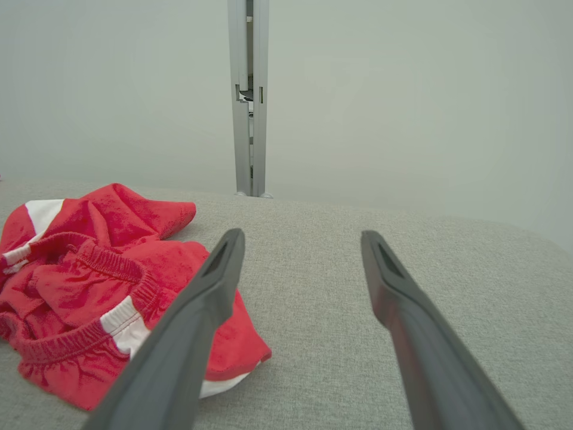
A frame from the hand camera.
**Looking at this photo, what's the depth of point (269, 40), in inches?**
Maybe 24.4 inches.

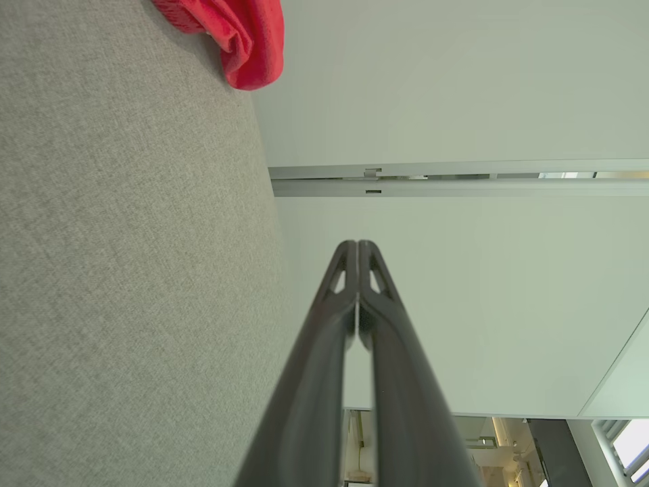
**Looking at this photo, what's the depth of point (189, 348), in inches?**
Maybe 9.5 inches.

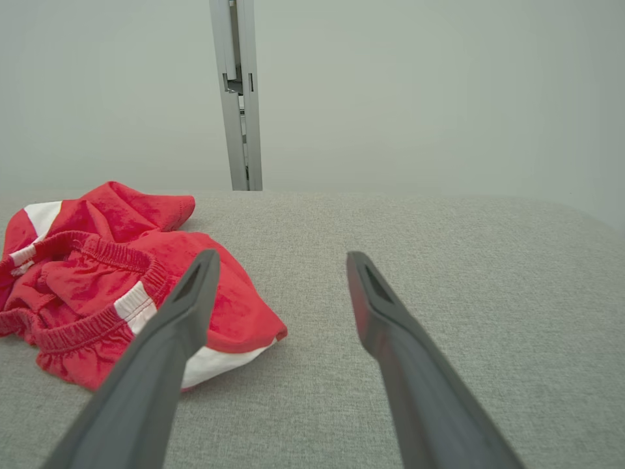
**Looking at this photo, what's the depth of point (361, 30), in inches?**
Maybe 24.7 inches.

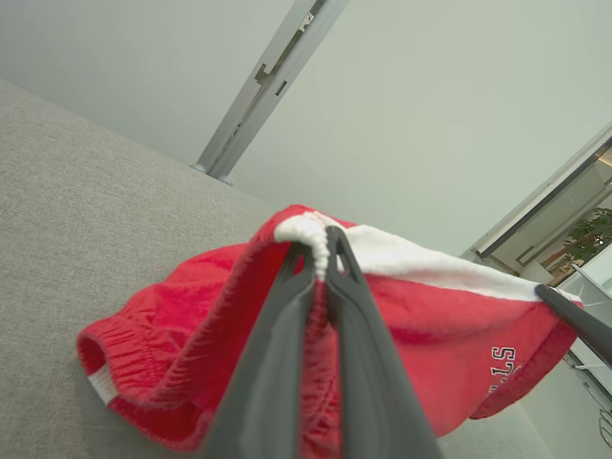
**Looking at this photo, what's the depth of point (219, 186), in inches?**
Maybe 16.8 inches.

